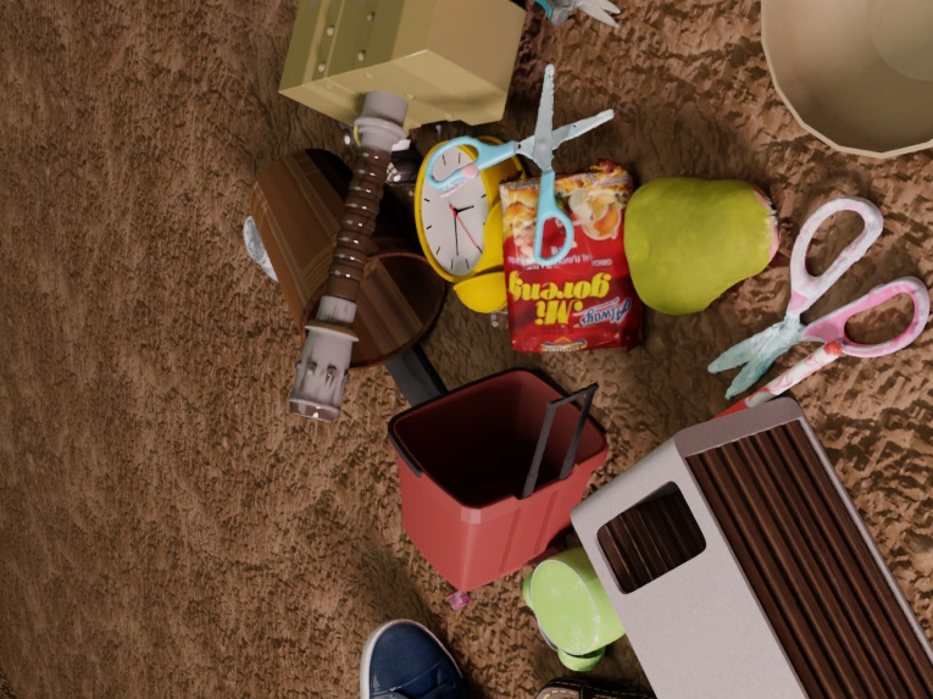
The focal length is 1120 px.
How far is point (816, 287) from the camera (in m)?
0.678
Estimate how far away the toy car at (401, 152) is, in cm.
95.9
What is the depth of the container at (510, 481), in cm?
83.8
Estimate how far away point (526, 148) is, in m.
0.748
